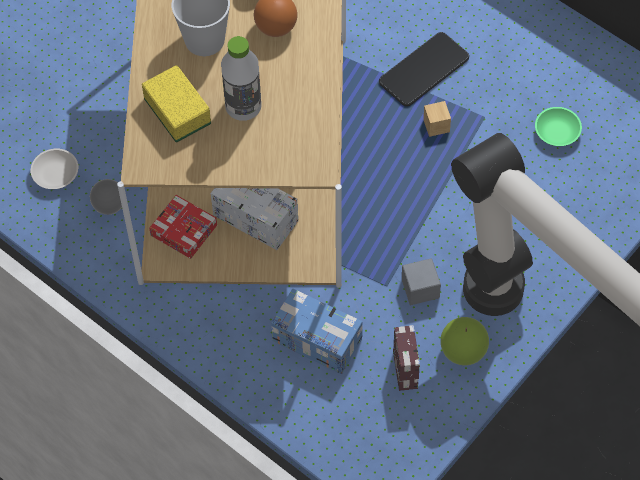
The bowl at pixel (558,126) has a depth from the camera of 3.02 m.
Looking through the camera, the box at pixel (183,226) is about 2.89 m away.
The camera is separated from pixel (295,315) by 2.78 m.
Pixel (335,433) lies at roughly 2.75 m from the camera.
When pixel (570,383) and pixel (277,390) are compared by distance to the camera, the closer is pixel (277,390).
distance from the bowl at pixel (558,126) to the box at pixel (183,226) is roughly 0.66 m
